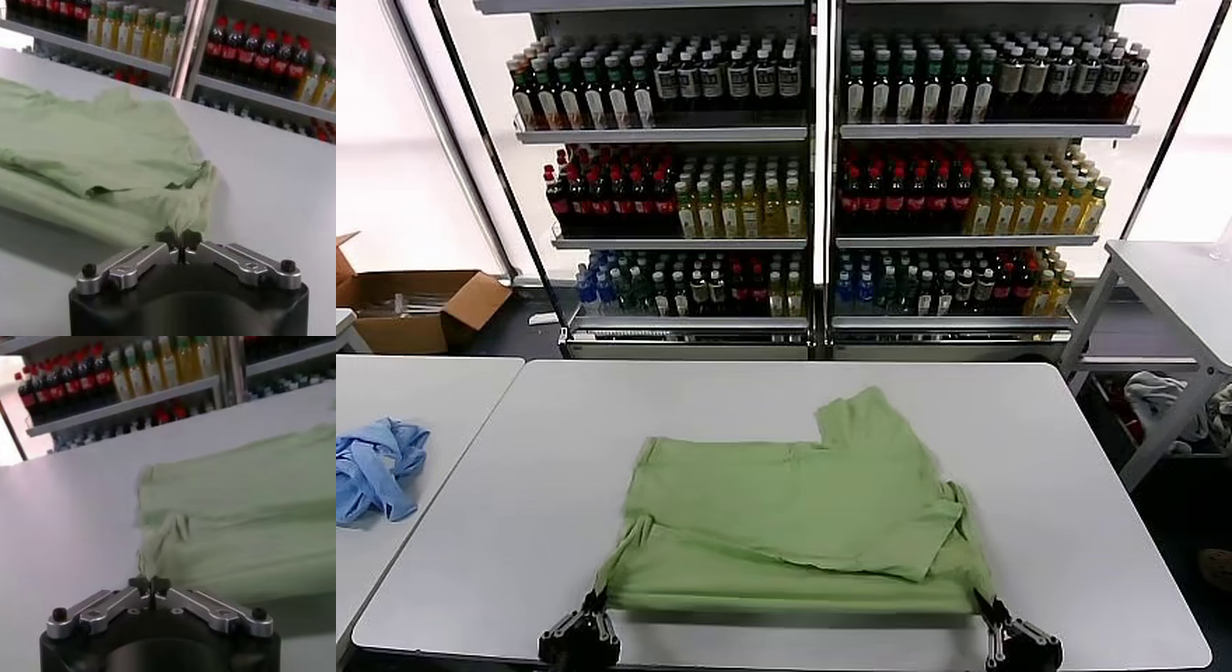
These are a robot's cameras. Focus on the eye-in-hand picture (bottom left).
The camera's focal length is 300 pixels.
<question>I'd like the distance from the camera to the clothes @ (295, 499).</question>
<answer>0.323 m.</answer>
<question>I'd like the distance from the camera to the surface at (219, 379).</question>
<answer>1.277 m.</answer>
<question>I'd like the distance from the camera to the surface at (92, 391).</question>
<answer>1.291 m.</answer>
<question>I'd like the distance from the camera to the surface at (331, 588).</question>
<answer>0.243 m.</answer>
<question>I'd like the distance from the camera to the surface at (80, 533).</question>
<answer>0.384 m.</answer>
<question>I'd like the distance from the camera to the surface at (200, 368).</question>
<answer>1.280 m.</answer>
